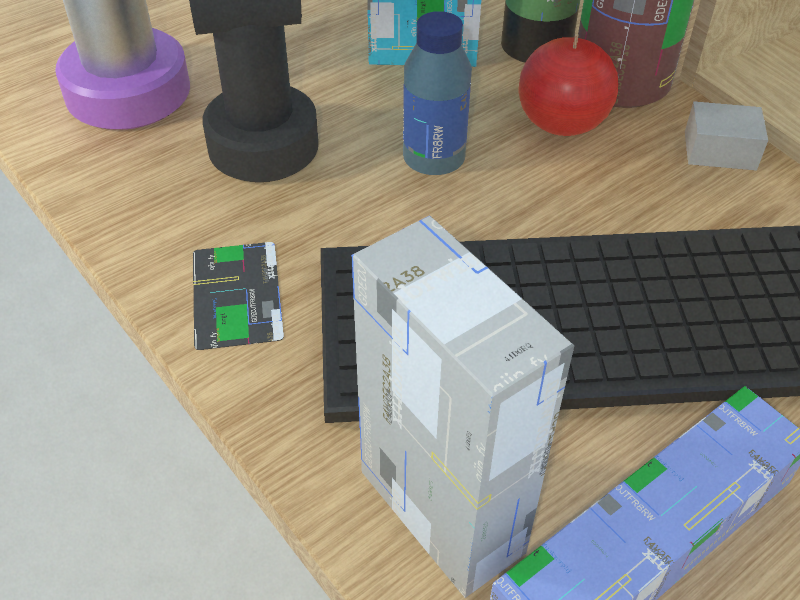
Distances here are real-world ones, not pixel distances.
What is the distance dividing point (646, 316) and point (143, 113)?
1.296 feet

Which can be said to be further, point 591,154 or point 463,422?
point 591,154

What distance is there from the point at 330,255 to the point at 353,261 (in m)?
0.216

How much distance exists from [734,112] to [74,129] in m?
0.491

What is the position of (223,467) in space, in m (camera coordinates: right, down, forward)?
(-0.289, 0.275, 1.518)

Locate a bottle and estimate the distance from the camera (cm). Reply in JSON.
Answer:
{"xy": [436, 96], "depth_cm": 61.7}

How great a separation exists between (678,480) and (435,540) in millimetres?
122

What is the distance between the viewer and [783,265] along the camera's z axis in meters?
0.590

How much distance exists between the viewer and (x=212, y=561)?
140.7 centimetres

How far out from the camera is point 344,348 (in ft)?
1.766

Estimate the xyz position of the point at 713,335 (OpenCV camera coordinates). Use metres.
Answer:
(0.185, 0.021, 0.547)

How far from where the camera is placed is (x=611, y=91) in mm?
662

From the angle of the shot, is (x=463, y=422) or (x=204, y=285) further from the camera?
(x=204, y=285)

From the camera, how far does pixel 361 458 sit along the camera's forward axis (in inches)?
19.33

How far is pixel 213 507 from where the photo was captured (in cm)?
146.9

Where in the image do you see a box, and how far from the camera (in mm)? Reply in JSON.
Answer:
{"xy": [454, 398], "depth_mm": 357}

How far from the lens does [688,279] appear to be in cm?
57.7

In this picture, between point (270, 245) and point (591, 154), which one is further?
point (591, 154)

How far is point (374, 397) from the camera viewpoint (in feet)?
1.416
